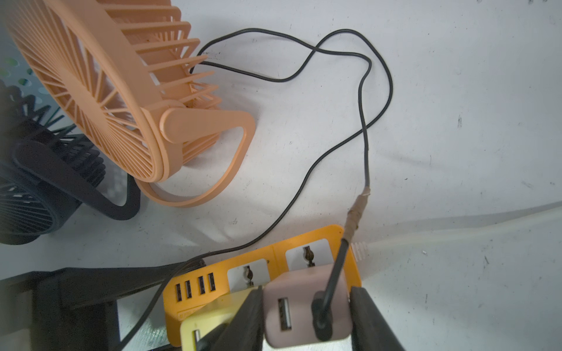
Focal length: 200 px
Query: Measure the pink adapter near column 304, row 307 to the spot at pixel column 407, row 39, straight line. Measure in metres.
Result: Taking depth into account, the pink adapter near column 304, row 307 and the spot at pixel column 407, row 39 are 0.257 m apart.
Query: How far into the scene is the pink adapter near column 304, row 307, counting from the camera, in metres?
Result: The pink adapter near column 304, row 307 lies at roughly 0.078 m from the camera.
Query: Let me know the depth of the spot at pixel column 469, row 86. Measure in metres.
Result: From the viewpoint of this photo, the spot at pixel column 469, row 86 is 0.187 m away.
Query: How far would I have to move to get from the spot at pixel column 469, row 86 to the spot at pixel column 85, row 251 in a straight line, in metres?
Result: Straight-line distance, the spot at pixel column 469, row 86 to the spot at pixel column 85, row 251: 0.440 m.
